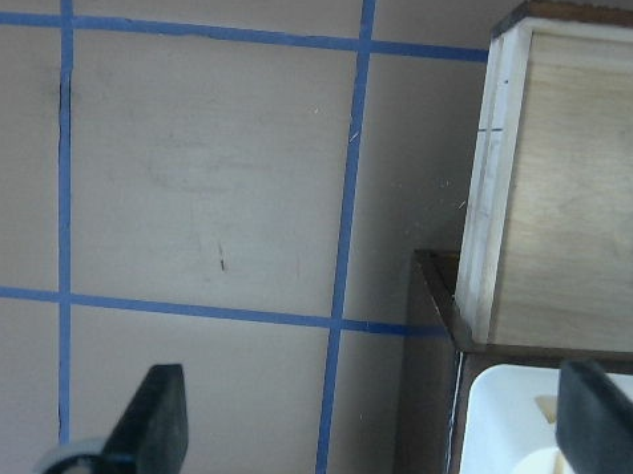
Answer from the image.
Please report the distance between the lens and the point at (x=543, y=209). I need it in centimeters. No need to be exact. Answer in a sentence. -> The point at (x=543, y=209) lies at roughly 39 cm from the camera.
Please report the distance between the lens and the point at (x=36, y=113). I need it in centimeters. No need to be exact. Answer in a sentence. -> The point at (x=36, y=113) lies at roughly 51 cm from the camera.
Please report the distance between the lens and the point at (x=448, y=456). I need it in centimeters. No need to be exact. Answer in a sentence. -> The point at (x=448, y=456) lies at roughly 33 cm from the camera.
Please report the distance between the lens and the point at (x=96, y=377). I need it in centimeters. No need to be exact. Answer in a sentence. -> The point at (x=96, y=377) lies at roughly 57 cm from the camera.
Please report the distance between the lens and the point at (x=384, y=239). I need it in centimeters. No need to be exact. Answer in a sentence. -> The point at (x=384, y=239) lies at roughly 52 cm from the camera.
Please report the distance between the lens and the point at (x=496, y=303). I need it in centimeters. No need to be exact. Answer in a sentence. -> The point at (x=496, y=303) lies at roughly 40 cm from the camera.
